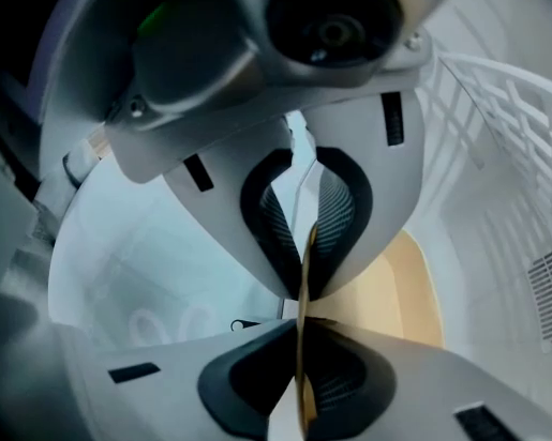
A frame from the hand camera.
**Question:** Depth comparison between the spot at x=191, y=226 and the spot at x=240, y=333: which is farther? Tell me briefly.
**Answer:** The spot at x=191, y=226.

**Question:** Say whether the spot at x=285, y=291 is located less than 8.1 inches from the camera that shot this. Reply YES or NO.
**Answer:** YES

**Question:** What's the range from the camera to the spot at x=348, y=241? Tell me briefly.
**Answer:** About 3.3 inches.

**Question:** If you measured straight from the spot at x=240, y=333 to the spot at x=185, y=338 with a ruler, what would you get? Tell me briefly.
**Answer:** About 4.9 inches apart.

**Question:** Depth estimate for the spot at x=211, y=288, please. Tell me briefly.
**Answer:** Approximately 6.8 inches.

**Question:** Which sits further from the lens, the spot at x=185, y=338 or the spot at x=368, y=108? Tell me briefly.
**Answer:** the spot at x=185, y=338

